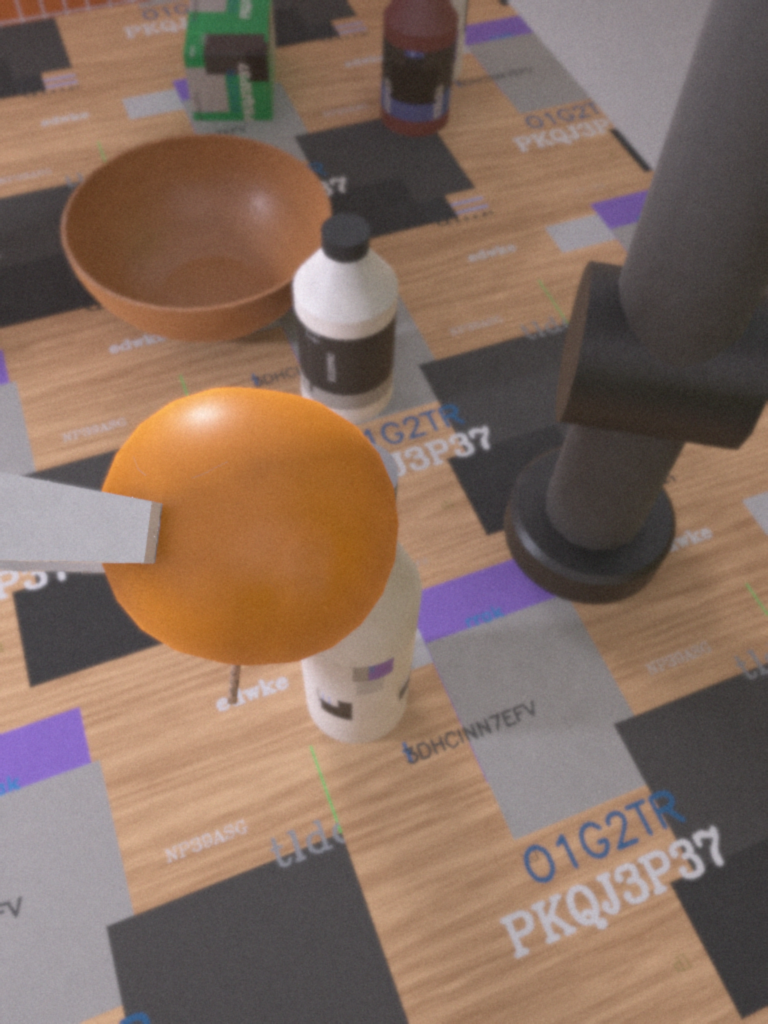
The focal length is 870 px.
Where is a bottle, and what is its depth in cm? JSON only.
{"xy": [346, 321], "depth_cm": 54.4}
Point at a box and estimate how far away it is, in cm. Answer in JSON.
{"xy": [230, 60], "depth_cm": 76.8}
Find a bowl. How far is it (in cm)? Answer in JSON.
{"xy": [195, 234], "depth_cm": 71.5}
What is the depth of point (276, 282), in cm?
69.4
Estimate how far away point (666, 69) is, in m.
2.099
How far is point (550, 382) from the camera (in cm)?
65.6
